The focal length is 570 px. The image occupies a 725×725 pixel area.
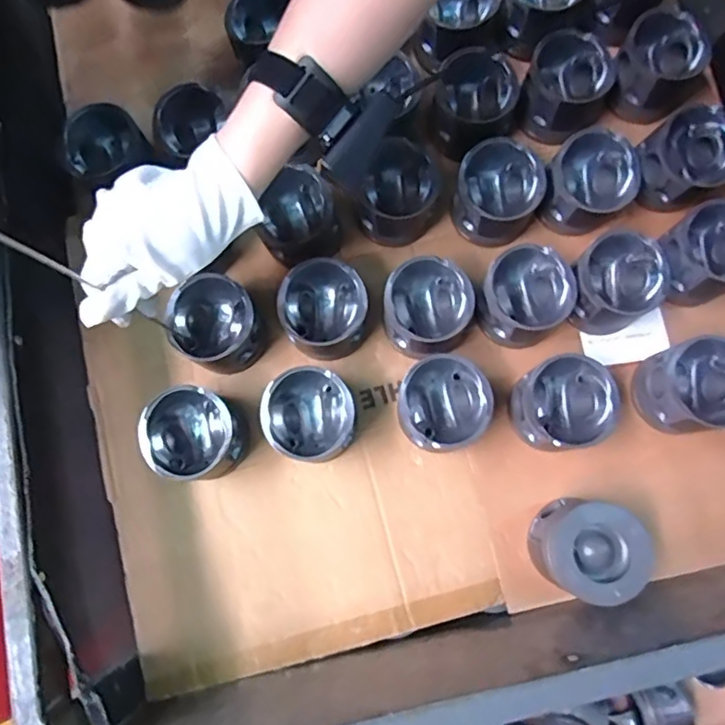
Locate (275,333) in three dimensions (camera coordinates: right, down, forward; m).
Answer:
(-0.093, -0.031, 0.605)

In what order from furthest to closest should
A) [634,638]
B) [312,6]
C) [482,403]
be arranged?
[482,403] > [634,638] > [312,6]

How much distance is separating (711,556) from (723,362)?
0.635 feet

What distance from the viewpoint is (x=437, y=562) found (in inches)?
21.78

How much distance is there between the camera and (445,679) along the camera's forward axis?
41.7 cm

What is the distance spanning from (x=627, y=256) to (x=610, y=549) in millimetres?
279

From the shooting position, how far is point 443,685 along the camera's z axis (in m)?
0.41

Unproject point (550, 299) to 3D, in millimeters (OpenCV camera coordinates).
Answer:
(184, -61, 557)

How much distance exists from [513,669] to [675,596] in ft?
0.55

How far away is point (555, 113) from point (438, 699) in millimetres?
542

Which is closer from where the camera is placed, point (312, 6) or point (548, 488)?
point (312, 6)

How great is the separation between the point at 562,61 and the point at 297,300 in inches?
14.90

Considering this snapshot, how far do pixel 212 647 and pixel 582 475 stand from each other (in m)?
0.40

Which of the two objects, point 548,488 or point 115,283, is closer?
point 115,283

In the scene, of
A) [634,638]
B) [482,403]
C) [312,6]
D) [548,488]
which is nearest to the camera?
[312,6]

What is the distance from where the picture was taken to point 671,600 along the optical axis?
1.549 ft

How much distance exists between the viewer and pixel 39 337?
567 mm

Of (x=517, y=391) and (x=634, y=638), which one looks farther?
(x=517, y=391)

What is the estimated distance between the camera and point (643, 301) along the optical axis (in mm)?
547

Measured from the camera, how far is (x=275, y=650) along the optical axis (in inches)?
21.14

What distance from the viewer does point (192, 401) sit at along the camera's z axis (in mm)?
560

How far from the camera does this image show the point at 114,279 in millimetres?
380

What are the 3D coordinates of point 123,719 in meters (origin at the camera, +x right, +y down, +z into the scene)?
(-0.209, 0.312, 0.493)
